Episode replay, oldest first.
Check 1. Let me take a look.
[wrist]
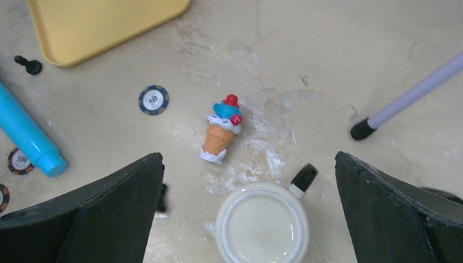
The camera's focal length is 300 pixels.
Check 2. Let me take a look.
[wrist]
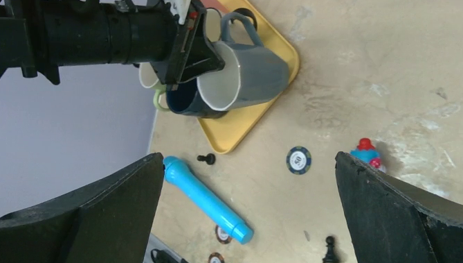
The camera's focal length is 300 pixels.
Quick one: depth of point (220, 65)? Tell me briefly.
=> Roughly 36.5 centimeters.
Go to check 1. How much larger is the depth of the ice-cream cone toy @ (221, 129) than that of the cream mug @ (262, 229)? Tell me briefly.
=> The ice-cream cone toy @ (221, 129) is 7.7 centimeters farther back.
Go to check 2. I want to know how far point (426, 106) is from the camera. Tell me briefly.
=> That's 31.4 centimeters.
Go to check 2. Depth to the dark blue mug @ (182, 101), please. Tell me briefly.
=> I'd estimate 51.2 centimeters.
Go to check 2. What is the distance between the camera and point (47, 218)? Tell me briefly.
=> Maybe 7.0 centimeters.
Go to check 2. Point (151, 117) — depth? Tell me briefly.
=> About 76.0 centimeters.
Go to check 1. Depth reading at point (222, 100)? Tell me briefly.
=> Depth: 37.4 centimeters.
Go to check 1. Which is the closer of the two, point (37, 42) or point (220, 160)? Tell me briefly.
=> Point (220, 160), it seems.
